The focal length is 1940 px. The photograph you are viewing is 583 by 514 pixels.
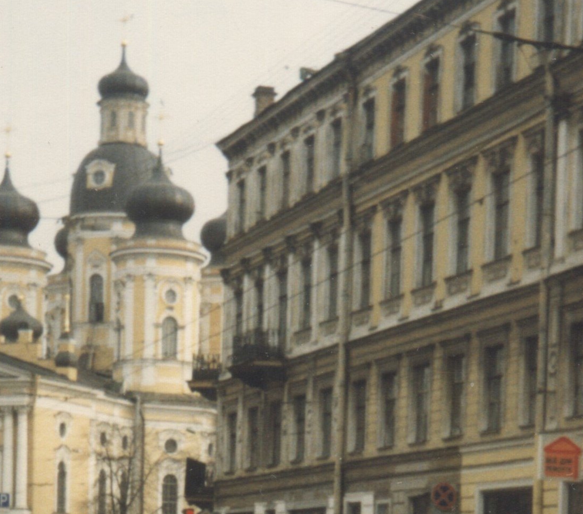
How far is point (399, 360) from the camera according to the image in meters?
45.8

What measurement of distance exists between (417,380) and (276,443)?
36.1 ft

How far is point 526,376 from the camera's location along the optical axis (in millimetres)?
38929

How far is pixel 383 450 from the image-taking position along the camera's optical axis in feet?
152

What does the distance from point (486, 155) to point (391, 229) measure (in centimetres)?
641

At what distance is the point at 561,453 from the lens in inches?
1347

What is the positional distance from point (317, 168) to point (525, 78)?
46.6 feet

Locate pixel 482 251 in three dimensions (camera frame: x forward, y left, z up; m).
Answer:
(41.54, -4.10, 0.11)

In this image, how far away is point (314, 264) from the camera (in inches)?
2061

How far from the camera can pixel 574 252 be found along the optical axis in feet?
121

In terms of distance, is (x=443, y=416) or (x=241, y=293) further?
(x=241, y=293)

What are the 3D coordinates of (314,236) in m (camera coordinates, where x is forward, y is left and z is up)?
(52.29, -0.63, 0.56)

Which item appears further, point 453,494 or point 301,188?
point 301,188

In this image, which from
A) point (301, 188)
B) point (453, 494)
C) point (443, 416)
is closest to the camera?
point (453, 494)

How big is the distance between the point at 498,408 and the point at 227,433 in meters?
21.0

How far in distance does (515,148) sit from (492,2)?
3.66 metres

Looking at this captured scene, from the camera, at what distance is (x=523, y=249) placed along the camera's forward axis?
129ft

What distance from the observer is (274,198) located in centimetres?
5645

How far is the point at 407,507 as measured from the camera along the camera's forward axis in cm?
4450

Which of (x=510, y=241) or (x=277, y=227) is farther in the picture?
(x=277, y=227)

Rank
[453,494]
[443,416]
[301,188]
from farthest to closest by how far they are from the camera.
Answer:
[301,188], [443,416], [453,494]

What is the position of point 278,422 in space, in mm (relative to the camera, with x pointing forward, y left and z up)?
(55062, 378, -4711)

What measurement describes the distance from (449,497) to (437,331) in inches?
306
